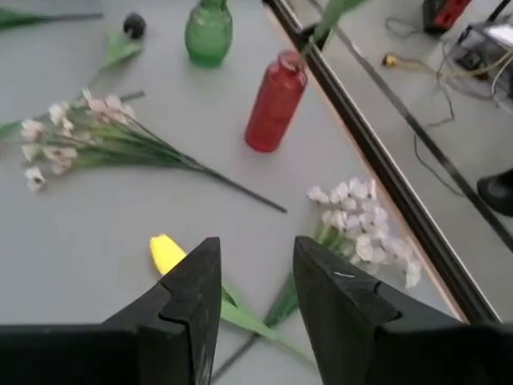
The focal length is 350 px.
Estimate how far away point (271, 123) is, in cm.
44.1
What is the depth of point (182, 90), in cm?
52.7
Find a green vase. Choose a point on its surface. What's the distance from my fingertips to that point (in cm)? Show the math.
Where the fingertips would meet: pixel (258, 252), depth ~ 10.9 cm
Green vase: pixel (210, 22), depth ~ 50.8 cm
Ahead = object depth - fingertip depth = 50.8 - 10.9 = 39.9 cm
Right of the fingertips ~ -3.2 cm
Down from the fingertips ~ -27.0 cm
Straight-line distance = sqrt(ahead**2 + right**2 + down**2) = sqrt(39.9**2 + (-3.2)**2 + (-27.0)**2) = 48.3 cm
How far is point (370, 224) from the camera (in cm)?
39.4
